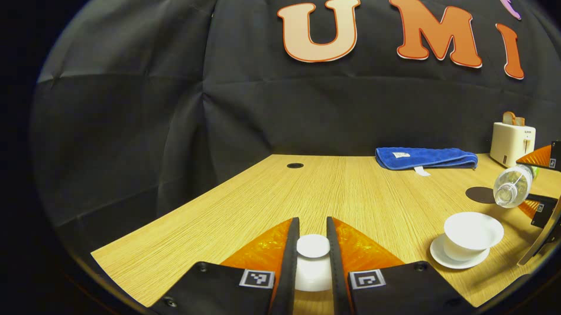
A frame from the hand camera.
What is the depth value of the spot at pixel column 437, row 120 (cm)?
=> It's 47.7 cm away.
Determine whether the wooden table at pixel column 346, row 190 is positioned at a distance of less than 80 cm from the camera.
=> yes
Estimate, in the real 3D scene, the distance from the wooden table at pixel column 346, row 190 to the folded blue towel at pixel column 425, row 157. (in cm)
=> Best guess: 32.2 cm.
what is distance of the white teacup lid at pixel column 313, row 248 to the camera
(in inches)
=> The depth is 4.1 in.
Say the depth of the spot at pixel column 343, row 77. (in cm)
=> The depth is 55.8 cm.
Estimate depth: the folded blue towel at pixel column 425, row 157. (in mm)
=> About 473 mm from the camera.
